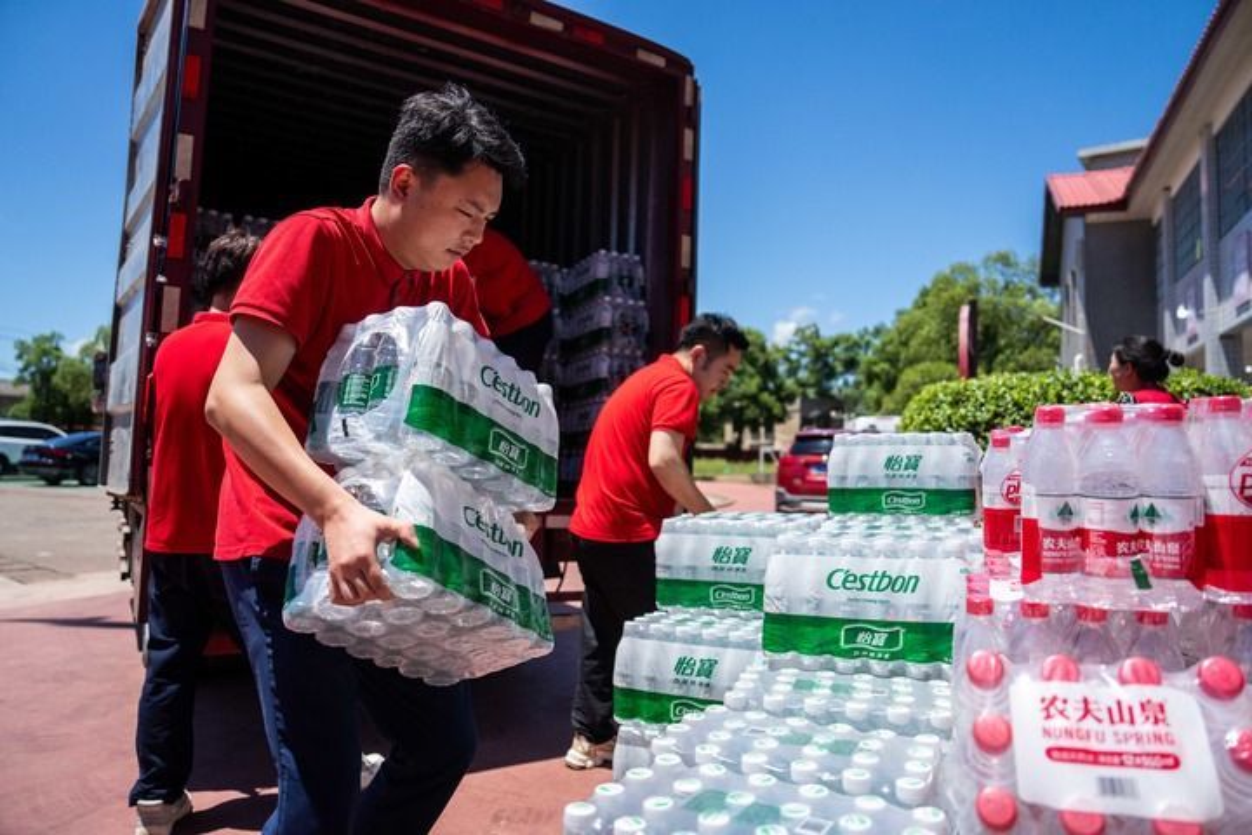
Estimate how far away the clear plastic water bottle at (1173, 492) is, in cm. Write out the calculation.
Endpoints: (1162, 404), (1177, 581)
Real size ≈ 31.8 cm
Size in pixels = √((1177 - 1162)² + (581 - 404)²) = 178 px
Focal length ≈ 880 px
Depth = focal length · real size / size in pixels = 880 · 31.8 / 178 = 157.2 cm
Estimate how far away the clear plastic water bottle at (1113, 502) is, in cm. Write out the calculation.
Endpoints: (1104, 405), (1112, 578)
Real size ≈ 31.6 cm
Size in pixels = √((1112 - 1104)² + (578 - 405)²) = 173 px
Depth = focal length · real size / size in pixels = 880 · 31.6 / 173 = 160.7 cm
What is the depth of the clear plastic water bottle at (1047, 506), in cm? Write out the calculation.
Endpoints: (1052, 406), (1052, 575)
Real size ≈ 32.5 cm
Size in pixels = 575 - 406 = 169 px
Depth = focal length · real size / size in pixels = 880 · 32.5 / 169 = 169.2 cm
